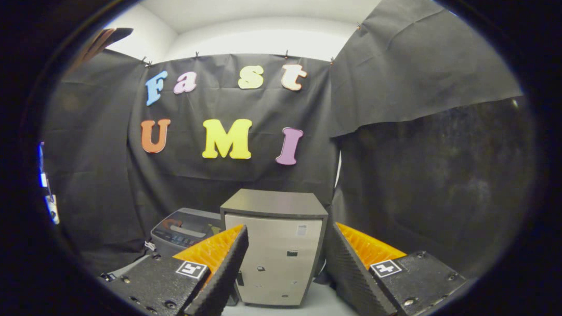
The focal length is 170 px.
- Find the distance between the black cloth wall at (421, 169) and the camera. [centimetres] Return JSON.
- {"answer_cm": 41.0}
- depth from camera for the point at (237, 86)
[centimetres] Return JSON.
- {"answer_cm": 110.4}
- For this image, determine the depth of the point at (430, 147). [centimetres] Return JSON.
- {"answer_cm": 36.8}
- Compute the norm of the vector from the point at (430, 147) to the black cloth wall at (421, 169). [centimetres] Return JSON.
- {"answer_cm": 9.3}
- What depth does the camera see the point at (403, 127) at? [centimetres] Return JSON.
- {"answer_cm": 49.8}
